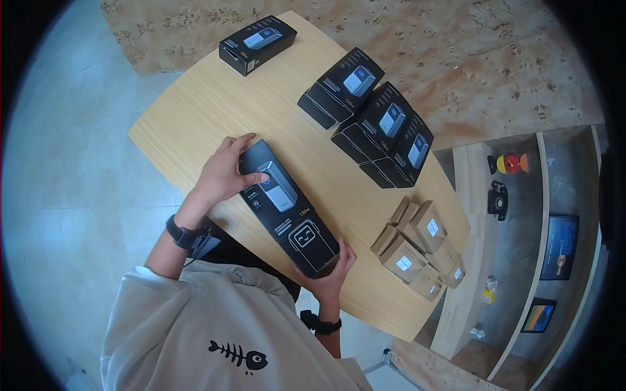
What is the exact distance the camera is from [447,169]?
3.715 feet

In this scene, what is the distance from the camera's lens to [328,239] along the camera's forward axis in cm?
41.7

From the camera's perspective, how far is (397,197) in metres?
0.565

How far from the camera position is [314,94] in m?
0.379

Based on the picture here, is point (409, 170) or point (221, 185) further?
point (409, 170)

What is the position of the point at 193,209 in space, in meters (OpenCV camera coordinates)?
(-0.178, 0.015, 0.275)

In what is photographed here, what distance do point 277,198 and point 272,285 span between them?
0.863 ft

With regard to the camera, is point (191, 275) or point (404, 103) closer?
point (191, 275)

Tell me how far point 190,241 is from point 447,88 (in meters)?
1.569

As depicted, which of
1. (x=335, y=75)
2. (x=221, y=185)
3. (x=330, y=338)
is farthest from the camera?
(x=330, y=338)

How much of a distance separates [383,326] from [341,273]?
1.246 ft

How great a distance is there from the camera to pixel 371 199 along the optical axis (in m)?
0.525

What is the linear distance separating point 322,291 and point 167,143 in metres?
0.480

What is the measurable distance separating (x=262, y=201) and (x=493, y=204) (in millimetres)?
1276

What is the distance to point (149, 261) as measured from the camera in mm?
257

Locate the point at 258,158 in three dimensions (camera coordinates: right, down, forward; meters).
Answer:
(-0.096, -0.078, 0.372)

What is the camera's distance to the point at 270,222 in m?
0.376

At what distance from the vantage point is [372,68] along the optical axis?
388 mm

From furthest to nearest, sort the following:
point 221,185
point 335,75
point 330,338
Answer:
1. point 330,338
2. point 335,75
3. point 221,185

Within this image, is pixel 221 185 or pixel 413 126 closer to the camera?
pixel 221 185

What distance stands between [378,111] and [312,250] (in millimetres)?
329

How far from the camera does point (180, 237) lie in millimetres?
270

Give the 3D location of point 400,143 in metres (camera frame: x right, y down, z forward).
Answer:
(0.207, -0.125, 0.408)
